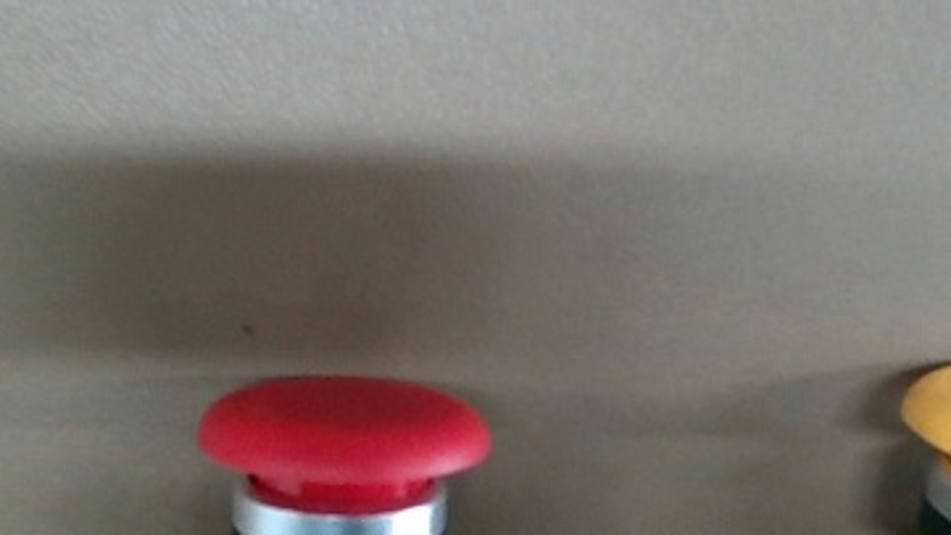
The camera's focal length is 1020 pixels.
Tell me how far into the scene the red button sits, measured from the camera.
Answer: Roughly 5.0 inches.
real length of the red button?
Answer: Roughly 1.5 inches.
